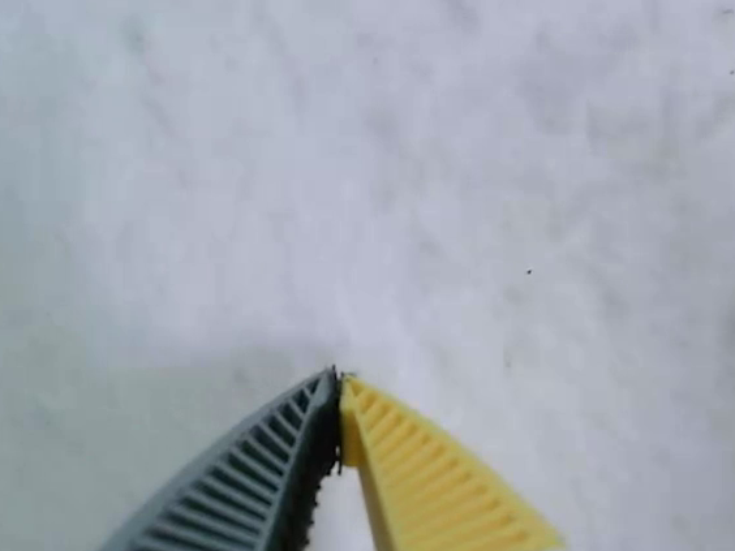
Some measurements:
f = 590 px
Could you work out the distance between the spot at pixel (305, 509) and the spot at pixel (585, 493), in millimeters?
Roughly 71 millimeters in a straight line.

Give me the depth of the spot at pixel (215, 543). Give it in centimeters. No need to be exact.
About 8 centimeters.

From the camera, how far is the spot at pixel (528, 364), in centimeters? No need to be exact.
About 14 centimeters.

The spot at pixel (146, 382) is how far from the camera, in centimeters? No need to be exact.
Around 14 centimeters.

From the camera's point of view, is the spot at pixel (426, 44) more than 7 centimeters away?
yes

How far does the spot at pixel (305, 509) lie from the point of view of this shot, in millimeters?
I'd estimate 98 millimeters.

